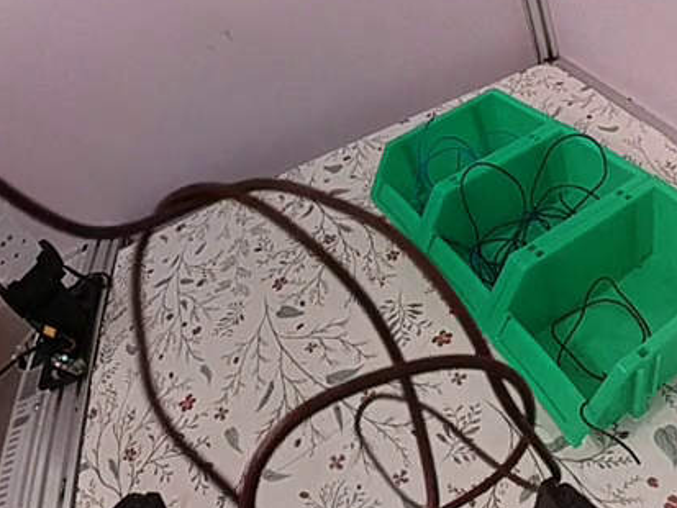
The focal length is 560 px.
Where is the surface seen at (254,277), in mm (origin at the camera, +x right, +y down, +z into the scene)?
(-95, 27, 628)

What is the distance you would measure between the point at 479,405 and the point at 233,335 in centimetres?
27.2

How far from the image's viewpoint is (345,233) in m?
0.624

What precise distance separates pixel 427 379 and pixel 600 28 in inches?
20.14

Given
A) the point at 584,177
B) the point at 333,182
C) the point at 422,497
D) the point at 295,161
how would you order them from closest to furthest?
the point at 422,497
the point at 584,177
the point at 333,182
the point at 295,161

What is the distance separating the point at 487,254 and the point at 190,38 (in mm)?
495

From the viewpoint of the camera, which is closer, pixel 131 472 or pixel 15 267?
pixel 131 472

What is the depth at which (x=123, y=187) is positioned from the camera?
82.2cm

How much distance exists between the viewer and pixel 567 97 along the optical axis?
66.4 centimetres

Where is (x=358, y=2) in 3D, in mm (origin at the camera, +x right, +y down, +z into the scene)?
(27, -349, 722)

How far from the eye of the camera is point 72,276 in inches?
29.89

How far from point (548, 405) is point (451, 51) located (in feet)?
1.969

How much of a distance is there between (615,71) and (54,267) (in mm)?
746

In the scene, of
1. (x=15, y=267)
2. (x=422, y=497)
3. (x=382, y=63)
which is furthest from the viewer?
(x=382, y=63)

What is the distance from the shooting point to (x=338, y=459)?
0.412 meters

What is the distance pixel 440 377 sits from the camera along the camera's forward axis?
1.429 feet

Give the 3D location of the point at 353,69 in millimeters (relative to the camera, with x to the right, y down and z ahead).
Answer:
(21, -267, 781)

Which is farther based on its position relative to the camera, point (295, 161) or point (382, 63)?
point (295, 161)

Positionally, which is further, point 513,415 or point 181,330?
point 181,330

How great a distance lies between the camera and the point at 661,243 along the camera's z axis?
0.407 meters

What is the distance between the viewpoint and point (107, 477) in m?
0.477

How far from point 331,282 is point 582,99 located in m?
0.399

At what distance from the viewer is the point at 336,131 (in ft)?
2.732
